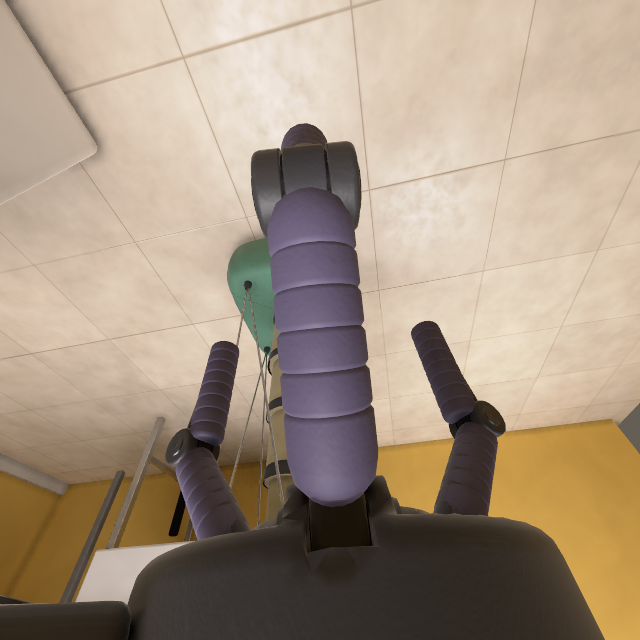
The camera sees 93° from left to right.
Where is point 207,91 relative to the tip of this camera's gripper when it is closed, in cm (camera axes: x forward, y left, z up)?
(71.7, 31.7, 63.2)

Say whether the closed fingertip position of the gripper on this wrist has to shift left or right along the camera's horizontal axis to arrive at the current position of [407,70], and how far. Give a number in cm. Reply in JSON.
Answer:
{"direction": "right", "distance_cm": 24.1}

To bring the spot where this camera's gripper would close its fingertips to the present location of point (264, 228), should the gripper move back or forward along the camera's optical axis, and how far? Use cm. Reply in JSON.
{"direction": "back", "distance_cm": 8.5}

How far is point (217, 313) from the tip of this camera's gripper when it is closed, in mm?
1370

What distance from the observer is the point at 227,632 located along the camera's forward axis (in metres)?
0.033

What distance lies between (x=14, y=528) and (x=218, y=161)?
3259mm

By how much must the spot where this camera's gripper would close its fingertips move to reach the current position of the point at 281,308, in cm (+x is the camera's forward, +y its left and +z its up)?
(-8.9, 0.5, -1.0)

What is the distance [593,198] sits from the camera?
109.3 centimetres

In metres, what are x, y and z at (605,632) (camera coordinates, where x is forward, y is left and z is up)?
(1.538, -1.456, -1.593)

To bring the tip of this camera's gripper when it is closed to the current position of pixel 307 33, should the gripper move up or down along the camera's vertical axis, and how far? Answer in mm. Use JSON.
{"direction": "up", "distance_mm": 725}

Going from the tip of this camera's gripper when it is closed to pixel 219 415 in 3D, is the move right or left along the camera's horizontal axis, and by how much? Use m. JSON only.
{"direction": "left", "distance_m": 0.041}

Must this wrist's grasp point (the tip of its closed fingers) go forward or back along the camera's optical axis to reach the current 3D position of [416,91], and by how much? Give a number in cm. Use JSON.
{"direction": "forward", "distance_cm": 73.2}

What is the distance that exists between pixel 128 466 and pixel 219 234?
8.012 feet

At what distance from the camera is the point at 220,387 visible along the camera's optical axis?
0.428ft

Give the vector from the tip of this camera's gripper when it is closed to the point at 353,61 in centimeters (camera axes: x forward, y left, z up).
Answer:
(68.3, -9.1, 68.7)

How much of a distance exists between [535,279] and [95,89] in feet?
5.636

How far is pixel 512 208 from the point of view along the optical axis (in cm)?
111.0

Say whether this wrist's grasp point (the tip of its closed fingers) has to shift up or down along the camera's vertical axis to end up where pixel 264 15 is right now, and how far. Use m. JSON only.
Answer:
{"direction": "up", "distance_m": 0.746}

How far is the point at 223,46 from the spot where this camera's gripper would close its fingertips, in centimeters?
99.2

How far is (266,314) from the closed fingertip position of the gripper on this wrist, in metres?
1.051
